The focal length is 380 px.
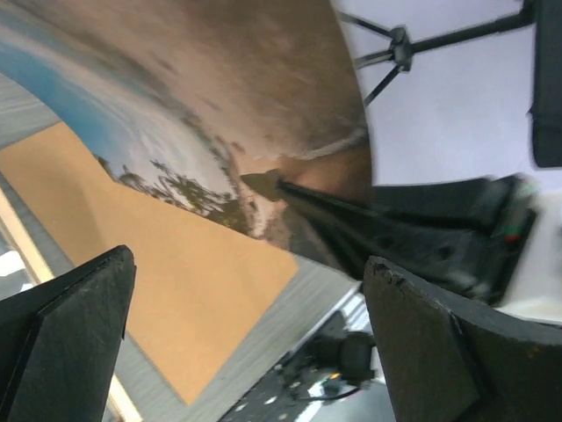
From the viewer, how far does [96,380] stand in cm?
10.7

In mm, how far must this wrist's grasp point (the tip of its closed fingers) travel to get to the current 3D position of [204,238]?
446

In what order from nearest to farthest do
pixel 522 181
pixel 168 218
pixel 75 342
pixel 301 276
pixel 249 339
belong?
1. pixel 75 342
2. pixel 522 181
3. pixel 168 218
4. pixel 249 339
5. pixel 301 276

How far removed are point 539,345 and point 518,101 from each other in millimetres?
715

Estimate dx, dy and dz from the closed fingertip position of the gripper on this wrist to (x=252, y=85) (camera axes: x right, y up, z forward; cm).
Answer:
(-0.1, 7.6, 2.4)

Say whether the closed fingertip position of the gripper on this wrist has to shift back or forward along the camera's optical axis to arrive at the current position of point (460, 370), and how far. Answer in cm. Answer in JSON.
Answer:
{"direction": "back", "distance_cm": 6.7}

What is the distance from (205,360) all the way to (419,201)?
45.5 cm

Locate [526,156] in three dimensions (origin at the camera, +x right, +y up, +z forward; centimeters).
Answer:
(42.1, 9.3, 67.4)

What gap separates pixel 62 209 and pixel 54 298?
16.28 inches

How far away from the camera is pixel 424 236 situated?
0.605ft

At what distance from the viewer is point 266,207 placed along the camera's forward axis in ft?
0.889

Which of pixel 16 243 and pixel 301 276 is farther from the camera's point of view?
pixel 301 276

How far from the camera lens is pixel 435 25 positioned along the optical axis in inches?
26.51

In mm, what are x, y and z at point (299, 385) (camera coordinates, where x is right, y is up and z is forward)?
(31, -307, 668)

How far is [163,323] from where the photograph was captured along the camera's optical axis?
513mm

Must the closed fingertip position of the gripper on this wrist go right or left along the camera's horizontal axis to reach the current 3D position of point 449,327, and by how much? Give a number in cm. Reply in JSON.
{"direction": "right", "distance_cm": 5.0}

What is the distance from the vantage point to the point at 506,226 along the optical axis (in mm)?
169

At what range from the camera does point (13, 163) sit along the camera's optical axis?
0.413 metres

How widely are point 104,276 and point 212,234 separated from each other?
48.4 centimetres

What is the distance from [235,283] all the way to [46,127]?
349 millimetres

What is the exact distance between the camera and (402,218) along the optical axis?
20.1 cm

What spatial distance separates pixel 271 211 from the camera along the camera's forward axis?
0.890 ft

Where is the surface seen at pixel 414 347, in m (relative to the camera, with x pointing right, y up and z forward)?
(0.036, -0.037, 0.105)

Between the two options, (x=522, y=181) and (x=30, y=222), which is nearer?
(x=522, y=181)

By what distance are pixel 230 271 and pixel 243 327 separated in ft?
0.307

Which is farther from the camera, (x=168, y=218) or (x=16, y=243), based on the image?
(x=168, y=218)

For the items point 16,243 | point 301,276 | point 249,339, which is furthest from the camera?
point 301,276
